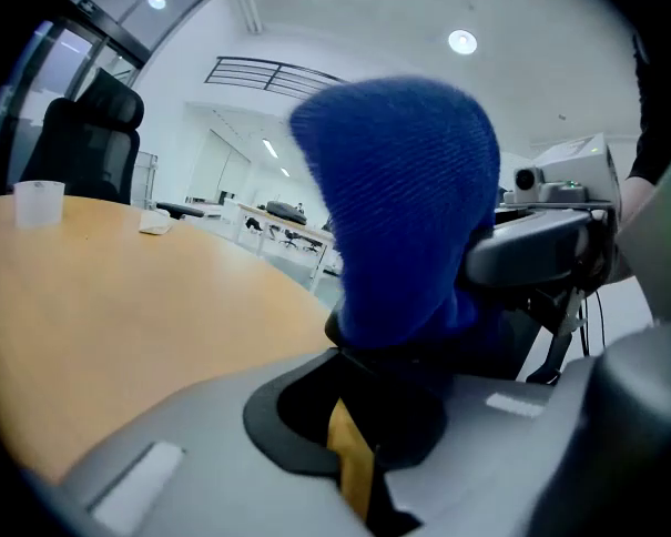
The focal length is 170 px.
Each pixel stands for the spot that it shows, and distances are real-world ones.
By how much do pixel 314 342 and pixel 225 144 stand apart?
6.49 metres

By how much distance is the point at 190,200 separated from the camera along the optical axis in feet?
12.18

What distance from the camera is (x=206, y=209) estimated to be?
14.255 feet

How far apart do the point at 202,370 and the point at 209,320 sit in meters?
0.06

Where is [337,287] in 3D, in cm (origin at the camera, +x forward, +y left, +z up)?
(284.0, -3.8, -33.2)

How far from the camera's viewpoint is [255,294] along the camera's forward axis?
0.23 m

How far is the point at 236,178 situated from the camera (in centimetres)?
477.4

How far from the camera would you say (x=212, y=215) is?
4.47 metres

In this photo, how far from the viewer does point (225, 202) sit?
468.7cm

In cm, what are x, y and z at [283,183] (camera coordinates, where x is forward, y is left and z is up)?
(482.9, 164.8, 267.4)

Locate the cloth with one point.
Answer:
[408, 213]

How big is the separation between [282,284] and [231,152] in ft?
21.82

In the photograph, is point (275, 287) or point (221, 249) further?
point (221, 249)

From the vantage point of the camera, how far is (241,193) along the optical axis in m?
4.95

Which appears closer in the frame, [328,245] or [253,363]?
[253,363]

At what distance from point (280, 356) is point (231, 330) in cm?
5.8

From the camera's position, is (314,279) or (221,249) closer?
(221,249)

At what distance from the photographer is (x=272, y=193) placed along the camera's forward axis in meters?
4.88

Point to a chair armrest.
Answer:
(180,210)
